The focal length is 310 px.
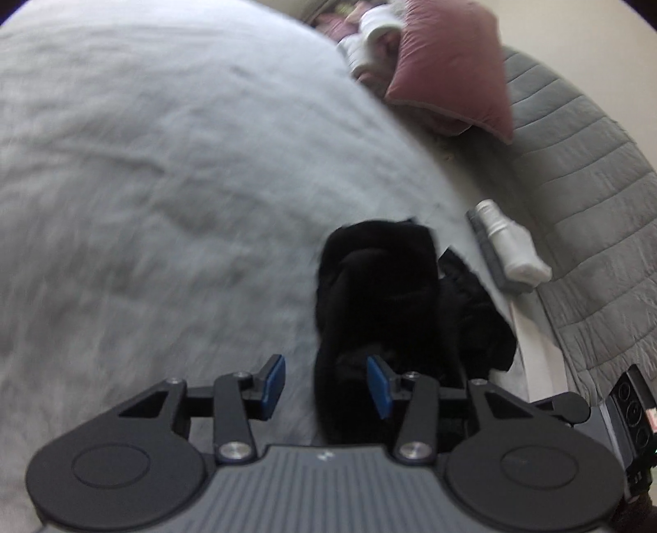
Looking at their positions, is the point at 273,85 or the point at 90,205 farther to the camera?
the point at 273,85

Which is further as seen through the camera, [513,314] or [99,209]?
[513,314]

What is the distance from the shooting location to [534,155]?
2.617ft

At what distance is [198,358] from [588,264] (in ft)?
3.110

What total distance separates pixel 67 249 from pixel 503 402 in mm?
214

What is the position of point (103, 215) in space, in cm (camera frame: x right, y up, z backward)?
(-13.7, 4.6, -15.0)

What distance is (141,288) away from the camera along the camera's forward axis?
0.488 ft

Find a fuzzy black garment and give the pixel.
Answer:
(382,287)

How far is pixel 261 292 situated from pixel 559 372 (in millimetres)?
718

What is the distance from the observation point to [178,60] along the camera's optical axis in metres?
0.286

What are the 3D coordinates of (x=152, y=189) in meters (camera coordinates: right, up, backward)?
(-0.121, 0.070, -0.183)

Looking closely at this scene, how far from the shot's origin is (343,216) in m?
0.314

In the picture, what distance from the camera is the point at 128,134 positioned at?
0.620ft

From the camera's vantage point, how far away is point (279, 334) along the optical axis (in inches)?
7.65

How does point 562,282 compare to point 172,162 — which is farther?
point 562,282

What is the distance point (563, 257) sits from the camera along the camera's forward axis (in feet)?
2.277

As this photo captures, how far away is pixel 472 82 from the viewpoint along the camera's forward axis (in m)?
0.659

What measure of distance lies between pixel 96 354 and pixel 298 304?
139 millimetres
